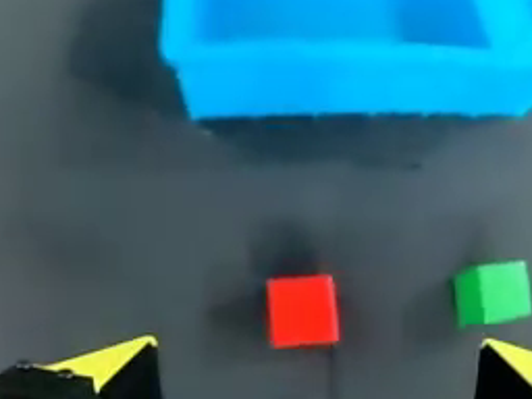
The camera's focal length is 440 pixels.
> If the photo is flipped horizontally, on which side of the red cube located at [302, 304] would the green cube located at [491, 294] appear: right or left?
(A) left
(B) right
A
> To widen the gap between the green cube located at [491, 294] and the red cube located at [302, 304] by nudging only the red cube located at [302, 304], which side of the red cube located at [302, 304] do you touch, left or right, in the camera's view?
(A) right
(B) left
A
